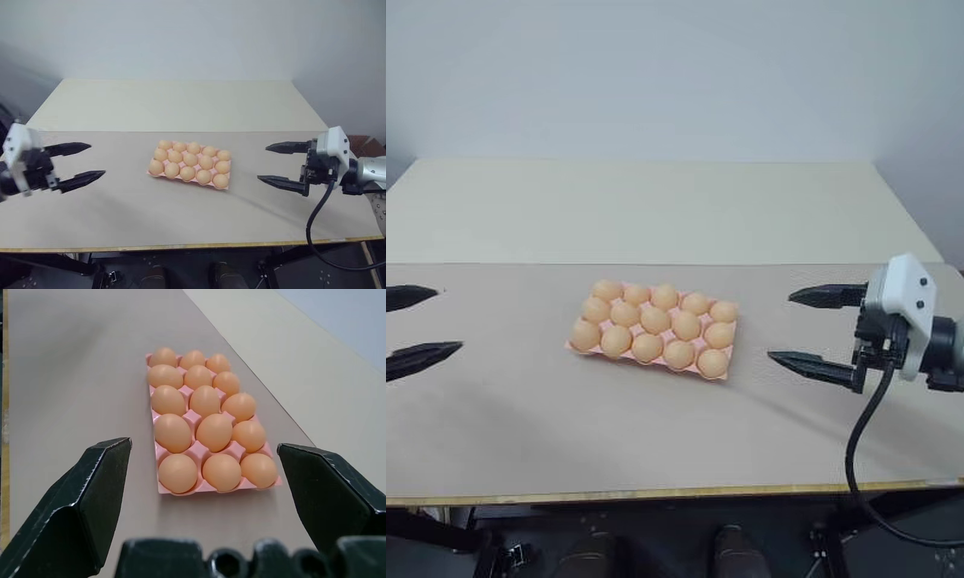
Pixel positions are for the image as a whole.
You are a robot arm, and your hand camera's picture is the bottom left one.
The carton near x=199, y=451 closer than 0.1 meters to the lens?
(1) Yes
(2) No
2
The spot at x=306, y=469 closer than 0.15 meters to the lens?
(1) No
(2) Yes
2
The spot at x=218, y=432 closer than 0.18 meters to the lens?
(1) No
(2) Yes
1
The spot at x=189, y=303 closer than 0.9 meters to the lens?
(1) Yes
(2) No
1
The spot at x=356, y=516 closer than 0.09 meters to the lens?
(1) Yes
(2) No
1
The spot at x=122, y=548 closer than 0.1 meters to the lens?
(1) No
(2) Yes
2
